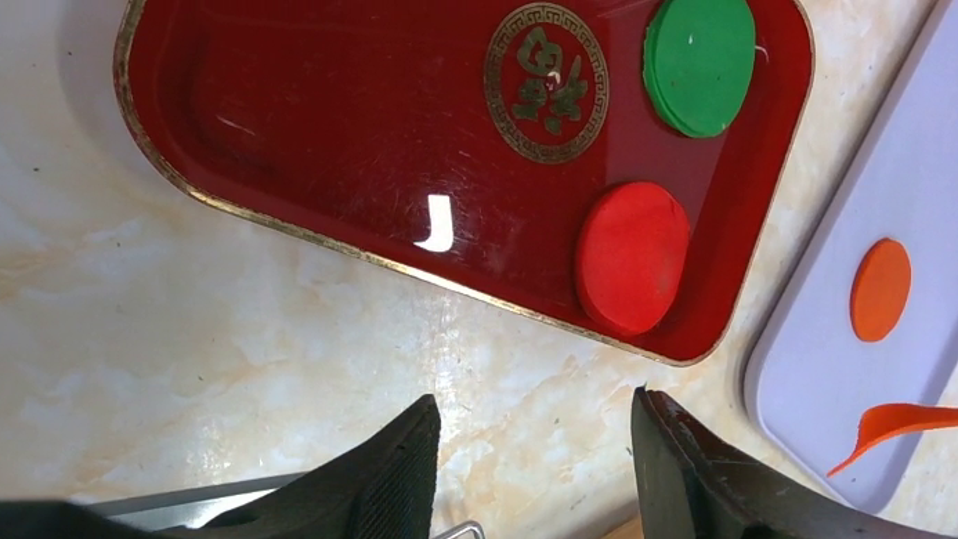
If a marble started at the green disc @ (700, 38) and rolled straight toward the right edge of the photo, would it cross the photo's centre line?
no
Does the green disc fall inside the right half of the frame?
yes
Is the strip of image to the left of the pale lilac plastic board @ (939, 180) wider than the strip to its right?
yes
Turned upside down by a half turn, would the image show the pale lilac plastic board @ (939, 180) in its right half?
no
